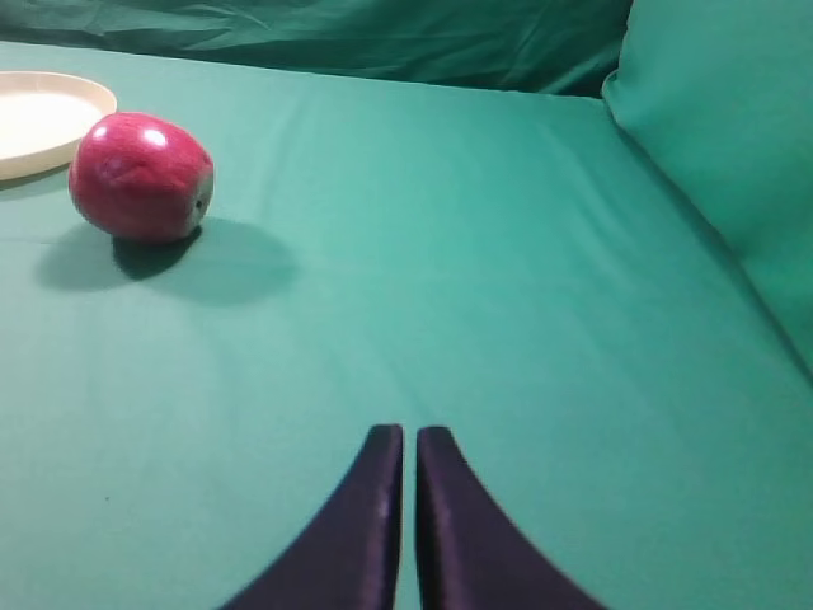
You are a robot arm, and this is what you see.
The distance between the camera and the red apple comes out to 35.2 cm.
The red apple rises 7.7 cm from the table.
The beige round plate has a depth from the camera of 52.7 cm.
